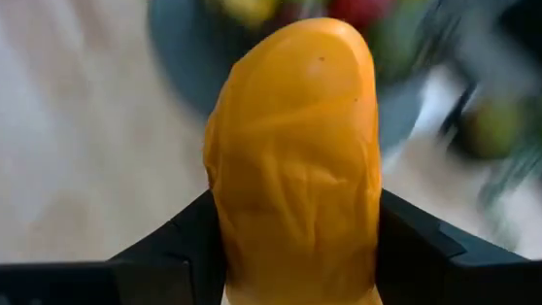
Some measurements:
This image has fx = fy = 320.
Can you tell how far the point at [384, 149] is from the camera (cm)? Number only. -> 35.7
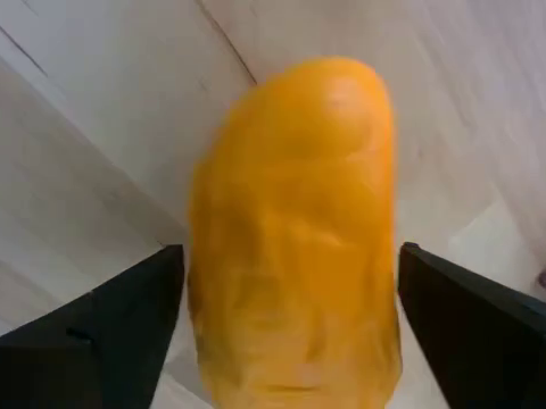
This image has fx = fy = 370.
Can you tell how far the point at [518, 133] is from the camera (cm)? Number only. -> 12.7
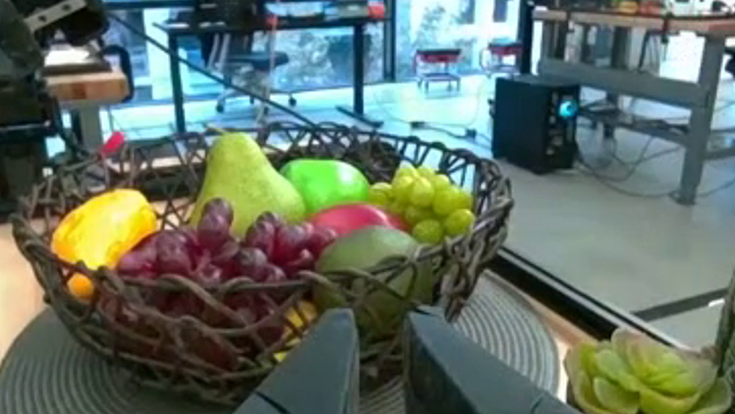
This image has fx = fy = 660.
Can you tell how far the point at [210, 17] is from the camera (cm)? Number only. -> 429.3
